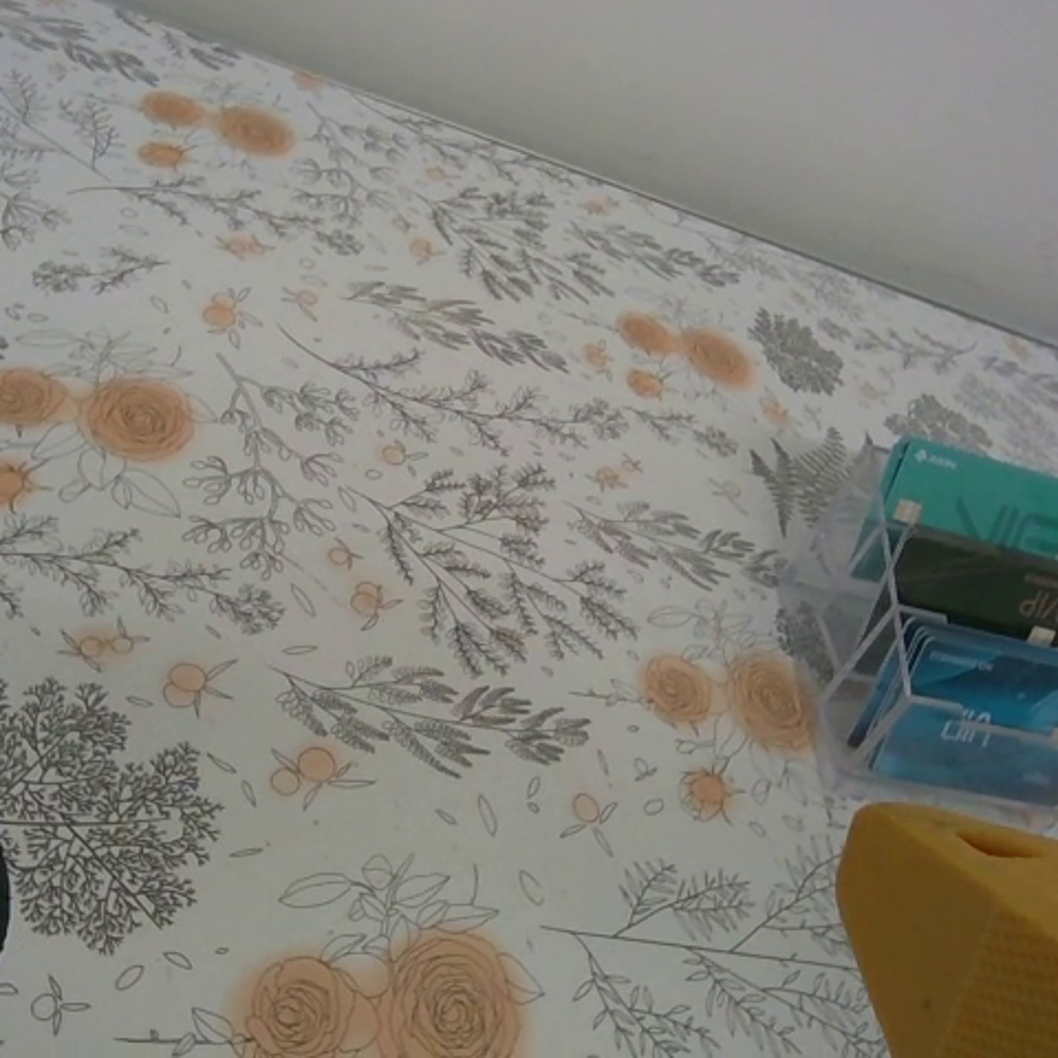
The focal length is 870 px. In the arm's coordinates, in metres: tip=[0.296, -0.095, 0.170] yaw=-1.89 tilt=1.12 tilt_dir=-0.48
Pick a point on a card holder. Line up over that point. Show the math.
Card holder: at (931, 750)
Spot straight below the gripper: (222, 1044)
Error right in the image: about 0.242 m
Error up in the image: about 0.096 m
Image right, in the arm's axes = (cos(yaw), sin(yaw)) = (cos(-1.89), sin(-1.89)) = (-0.314, -0.949)
Image up, in the arm's axes = (-sin(yaw), cos(yaw)) = (0.949, -0.314)
Move = error right * image right + error up * image up = 0.242 * (-0.314, -0.949) + 0.096 * (0.949, -0.314) = (0.015, -0.260) m
Target = tip + move = (0.296, -0.095) + (0.015, -0.260) = (0.311, -0.355) m
Distance to move = sqrt(0.015^2 + (-0.260)^2) = 0.260 m
Lined up before moving (within 0.02 m)? 0.260 >= 0.02, so no
